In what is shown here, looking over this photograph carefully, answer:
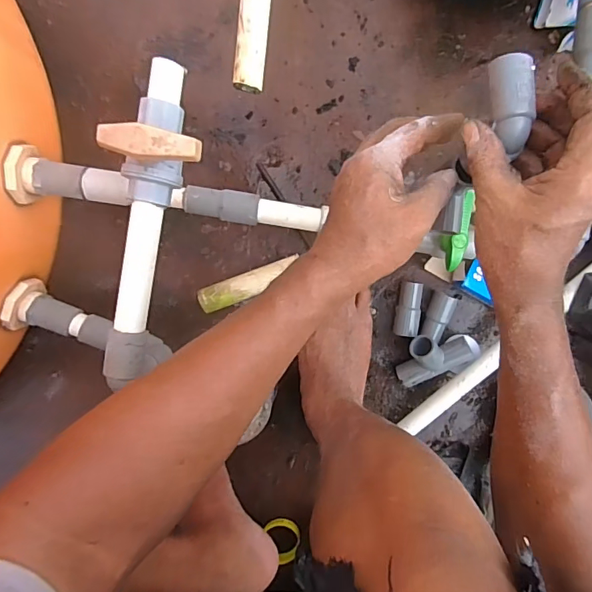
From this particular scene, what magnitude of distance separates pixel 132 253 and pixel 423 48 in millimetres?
453

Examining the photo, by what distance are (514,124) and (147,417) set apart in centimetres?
30.9

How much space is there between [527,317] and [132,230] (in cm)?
34.0

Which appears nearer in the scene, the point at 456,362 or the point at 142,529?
the point at 142,529

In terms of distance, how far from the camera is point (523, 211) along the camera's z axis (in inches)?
11.03

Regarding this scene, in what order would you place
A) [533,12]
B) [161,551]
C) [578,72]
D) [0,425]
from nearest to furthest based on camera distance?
[578,72] < [161,551] < [533,12] < [0,425]

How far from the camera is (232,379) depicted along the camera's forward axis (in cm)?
30.0

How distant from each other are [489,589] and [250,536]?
1.469 ft

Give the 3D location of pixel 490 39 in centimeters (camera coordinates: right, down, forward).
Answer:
(26.1, -34.2, 58.1)

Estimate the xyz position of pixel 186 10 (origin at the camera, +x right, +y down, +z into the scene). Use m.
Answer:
(-0.130, -0.353, 0.595)

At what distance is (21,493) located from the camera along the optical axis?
0.27 meters

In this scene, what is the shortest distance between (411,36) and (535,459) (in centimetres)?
53.9

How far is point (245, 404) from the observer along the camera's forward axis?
0.31 metres

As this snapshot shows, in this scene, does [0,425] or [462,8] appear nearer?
[462,8]

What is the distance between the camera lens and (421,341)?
0.56m

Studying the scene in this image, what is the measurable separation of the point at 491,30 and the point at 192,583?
30.08 inches

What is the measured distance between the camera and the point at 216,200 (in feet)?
1.63

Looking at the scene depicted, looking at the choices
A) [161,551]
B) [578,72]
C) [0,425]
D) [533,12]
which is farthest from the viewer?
[0,425]

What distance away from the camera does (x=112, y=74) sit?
612 mm

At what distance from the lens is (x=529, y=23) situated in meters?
0.57

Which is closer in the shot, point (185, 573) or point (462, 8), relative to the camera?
point (185, 573)

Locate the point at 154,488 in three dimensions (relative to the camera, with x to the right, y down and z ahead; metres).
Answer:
(-0.080, 0.112, 0.279)

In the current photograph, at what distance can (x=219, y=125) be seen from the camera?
0.61 m
